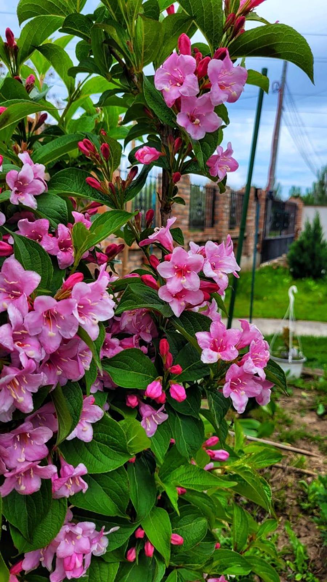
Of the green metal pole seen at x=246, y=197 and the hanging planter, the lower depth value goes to the green metal pole.
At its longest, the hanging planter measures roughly 0.53 meters.
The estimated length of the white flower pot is 0.19 meters.
